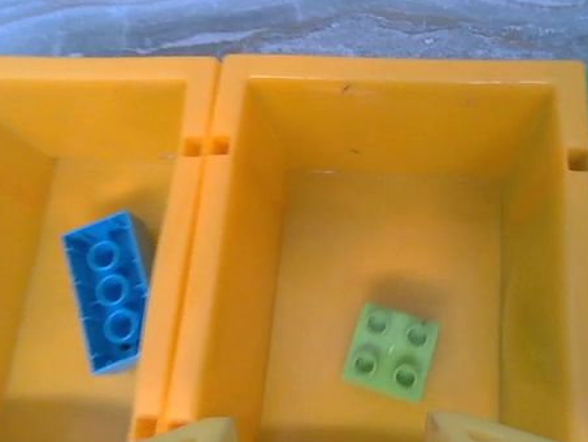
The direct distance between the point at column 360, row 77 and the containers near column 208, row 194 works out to 62 mm.
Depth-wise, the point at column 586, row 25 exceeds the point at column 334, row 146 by 34 mm.
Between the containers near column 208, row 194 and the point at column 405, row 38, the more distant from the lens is the point at column 405, row 38.
